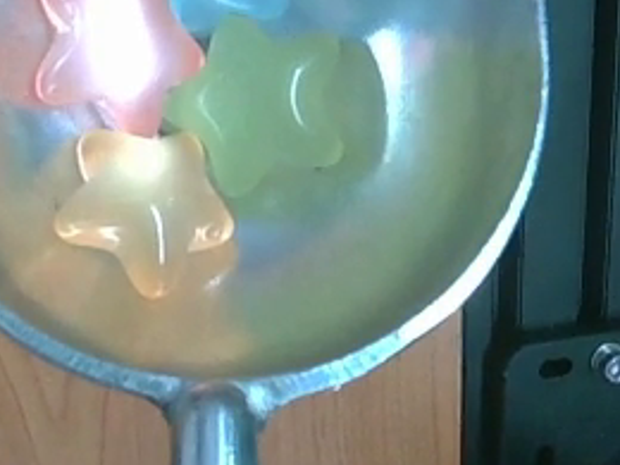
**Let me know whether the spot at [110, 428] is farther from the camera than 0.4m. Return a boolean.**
false

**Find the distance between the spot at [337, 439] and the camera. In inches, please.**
roughly 11.5in

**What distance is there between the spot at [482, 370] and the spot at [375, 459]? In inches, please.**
roughly 1.7in

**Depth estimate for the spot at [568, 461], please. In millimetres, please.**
roughly 317mm

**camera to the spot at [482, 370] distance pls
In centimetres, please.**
roughly 30.3cm

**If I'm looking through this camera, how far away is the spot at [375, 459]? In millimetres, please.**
roughly 298mm

